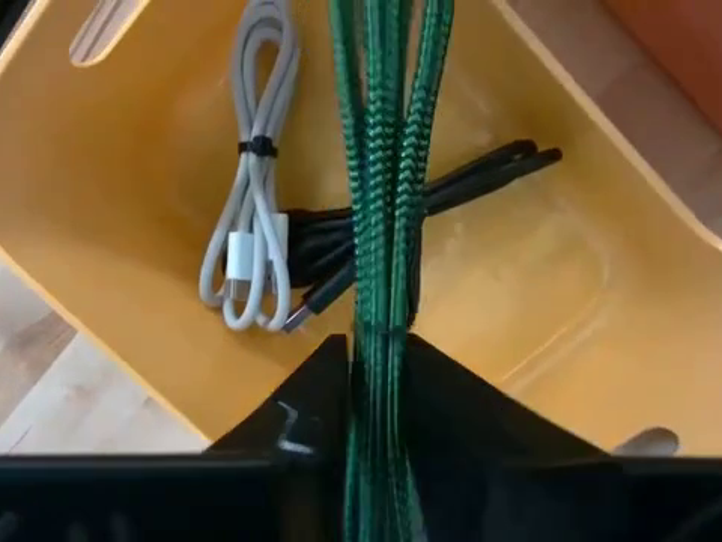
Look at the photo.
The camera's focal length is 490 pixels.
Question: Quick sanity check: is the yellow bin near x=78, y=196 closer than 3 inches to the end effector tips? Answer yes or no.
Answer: No

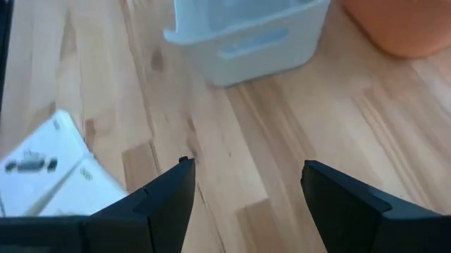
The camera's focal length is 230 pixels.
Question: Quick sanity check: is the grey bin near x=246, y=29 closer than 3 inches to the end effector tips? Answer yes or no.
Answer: No

